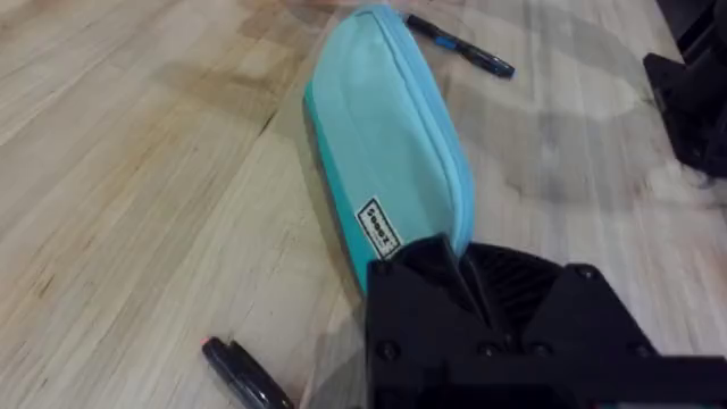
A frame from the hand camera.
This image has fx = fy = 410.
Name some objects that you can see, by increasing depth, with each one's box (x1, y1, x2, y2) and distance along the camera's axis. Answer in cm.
- black marker pen: [202, 337, 294, 409], 20.4 cm
- black marker pen: [406, 15, 515, 78], 43.8 cm

